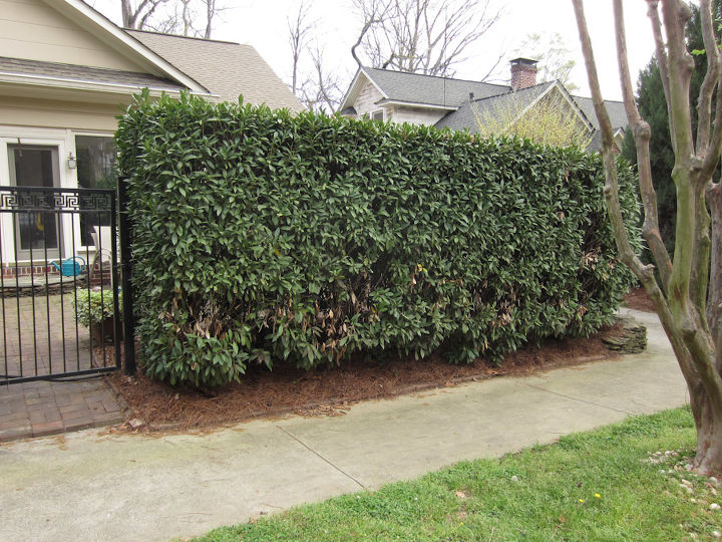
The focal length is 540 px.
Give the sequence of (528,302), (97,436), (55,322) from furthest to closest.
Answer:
(55,322) > (528,302) > (97,436)

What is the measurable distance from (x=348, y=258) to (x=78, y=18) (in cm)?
783

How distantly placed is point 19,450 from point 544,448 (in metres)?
3.85

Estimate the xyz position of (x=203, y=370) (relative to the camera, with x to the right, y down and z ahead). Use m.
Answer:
(-1.32, 0.84, 4.52)

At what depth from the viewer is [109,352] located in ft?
19.7

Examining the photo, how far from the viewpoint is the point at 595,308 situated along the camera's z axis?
6902 mm

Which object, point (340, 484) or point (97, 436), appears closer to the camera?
point (340, 484)

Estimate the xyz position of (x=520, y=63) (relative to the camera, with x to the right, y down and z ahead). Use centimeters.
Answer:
(677, -877, 2283)

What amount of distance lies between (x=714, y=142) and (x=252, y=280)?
11.0 ft

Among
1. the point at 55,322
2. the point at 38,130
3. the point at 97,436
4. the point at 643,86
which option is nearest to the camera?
the point at 97,436

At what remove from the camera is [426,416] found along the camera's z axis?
15.9 ft

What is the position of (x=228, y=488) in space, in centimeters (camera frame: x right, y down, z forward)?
(-84, 137, 340)

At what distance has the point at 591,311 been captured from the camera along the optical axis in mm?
6918

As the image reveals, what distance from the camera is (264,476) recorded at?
3.58 m

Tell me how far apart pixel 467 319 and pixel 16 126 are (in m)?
8.15

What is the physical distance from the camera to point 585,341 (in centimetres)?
721

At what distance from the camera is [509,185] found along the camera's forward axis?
5945 mm

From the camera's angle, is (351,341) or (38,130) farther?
(38,130)

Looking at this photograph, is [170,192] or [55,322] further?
[55,322]

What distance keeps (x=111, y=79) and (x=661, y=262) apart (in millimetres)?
9078

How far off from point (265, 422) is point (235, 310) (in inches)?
38.6

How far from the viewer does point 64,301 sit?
8.66 metres

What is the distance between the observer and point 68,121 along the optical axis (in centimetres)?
938
